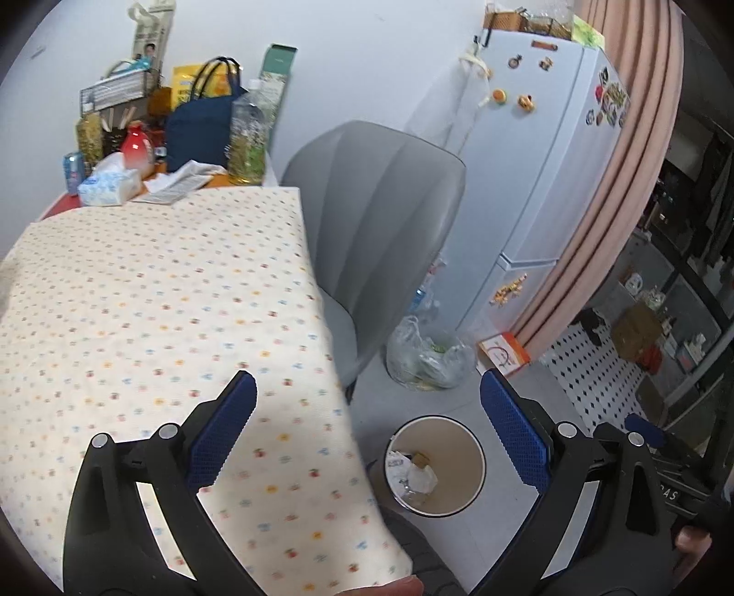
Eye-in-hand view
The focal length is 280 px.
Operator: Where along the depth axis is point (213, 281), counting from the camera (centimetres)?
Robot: 31.2 cm
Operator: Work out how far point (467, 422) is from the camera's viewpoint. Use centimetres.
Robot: 103.9 cm
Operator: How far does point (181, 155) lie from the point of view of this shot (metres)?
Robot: 0.488 m
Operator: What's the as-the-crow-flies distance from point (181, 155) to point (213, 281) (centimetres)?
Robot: 42.1 cm
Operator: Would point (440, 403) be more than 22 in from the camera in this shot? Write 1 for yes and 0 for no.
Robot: 1
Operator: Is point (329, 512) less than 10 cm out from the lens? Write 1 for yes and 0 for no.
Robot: 0
